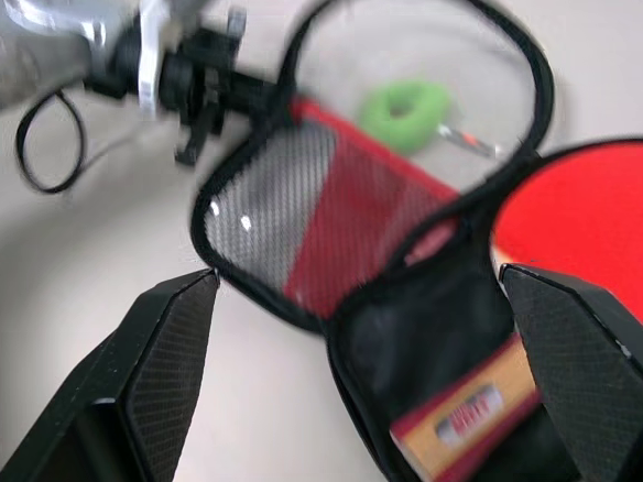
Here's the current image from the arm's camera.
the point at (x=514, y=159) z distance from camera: 28.7 cm
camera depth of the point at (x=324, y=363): 22.9 cm
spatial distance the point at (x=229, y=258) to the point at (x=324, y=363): 8.7 cm
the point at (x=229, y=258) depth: 26.5 cm
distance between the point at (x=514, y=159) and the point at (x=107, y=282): 27.5 cm
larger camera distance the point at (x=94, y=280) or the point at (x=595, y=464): The point at (x=94, y=280)
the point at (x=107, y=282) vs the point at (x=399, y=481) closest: The point at (x=399, y=481)
